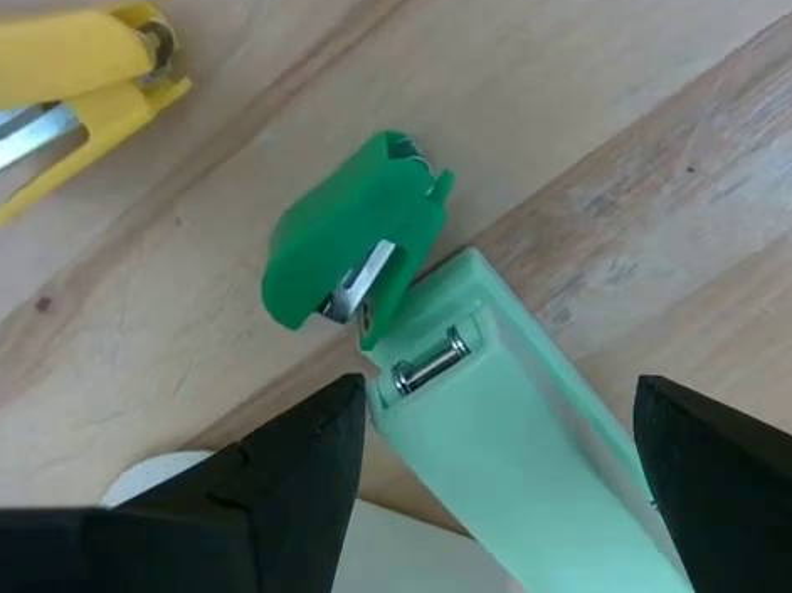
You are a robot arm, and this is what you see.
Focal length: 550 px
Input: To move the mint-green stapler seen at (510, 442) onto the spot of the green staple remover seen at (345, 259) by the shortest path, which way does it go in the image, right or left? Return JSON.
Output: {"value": "left"}
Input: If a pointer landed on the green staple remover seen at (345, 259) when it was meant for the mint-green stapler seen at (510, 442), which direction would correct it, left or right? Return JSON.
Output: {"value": "right"}
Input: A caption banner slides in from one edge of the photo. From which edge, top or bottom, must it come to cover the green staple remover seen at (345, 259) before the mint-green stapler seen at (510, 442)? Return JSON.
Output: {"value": "top"}
